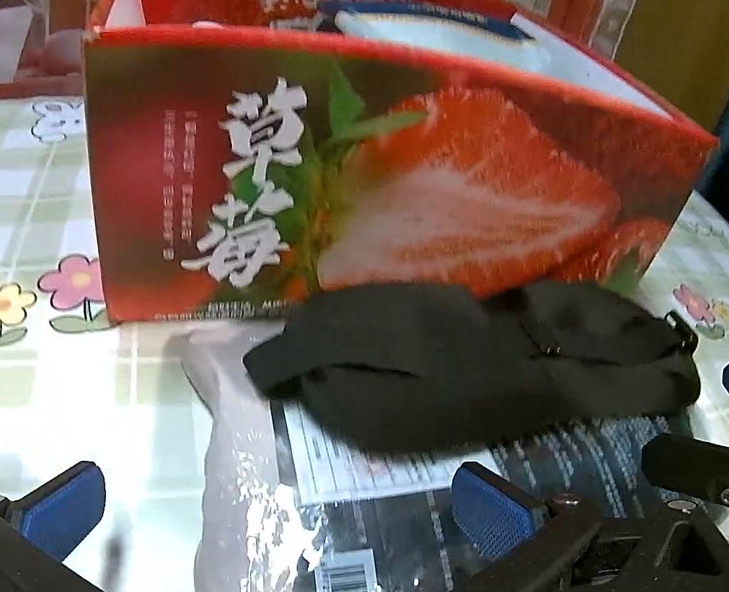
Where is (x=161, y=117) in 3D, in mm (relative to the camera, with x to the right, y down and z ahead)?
(-64, -59, 159)

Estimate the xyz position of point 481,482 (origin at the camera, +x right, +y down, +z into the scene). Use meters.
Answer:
(0.028, 0.043, 0.119)

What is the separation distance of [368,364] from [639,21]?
1.928ft

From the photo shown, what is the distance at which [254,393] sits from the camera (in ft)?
0.685

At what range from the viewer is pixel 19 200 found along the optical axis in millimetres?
266

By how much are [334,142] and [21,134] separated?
27.3cm

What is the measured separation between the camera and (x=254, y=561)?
0.163 metres

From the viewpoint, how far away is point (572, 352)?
234 millimetres

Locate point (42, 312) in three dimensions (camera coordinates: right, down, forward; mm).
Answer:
(-148, 6, 217)

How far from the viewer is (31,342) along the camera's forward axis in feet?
0.670

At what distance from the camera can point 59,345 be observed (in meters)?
0.208

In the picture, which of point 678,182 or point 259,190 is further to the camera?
point 678,182

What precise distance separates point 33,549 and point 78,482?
1.63 inches

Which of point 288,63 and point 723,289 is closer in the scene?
point 288,63

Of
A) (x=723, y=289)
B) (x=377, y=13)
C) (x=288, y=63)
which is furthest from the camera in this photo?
(x=723, y=289)

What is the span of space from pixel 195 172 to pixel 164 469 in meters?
0.109

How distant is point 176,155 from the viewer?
0.558 ft

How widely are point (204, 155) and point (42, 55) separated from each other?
0.420m

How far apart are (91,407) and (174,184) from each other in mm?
96

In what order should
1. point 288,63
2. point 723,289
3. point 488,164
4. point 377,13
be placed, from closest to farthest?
point 288,63
point 488,164
point 377,13
point 723,289

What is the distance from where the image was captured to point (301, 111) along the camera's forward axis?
0.560 ft

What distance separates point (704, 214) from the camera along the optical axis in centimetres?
49.7
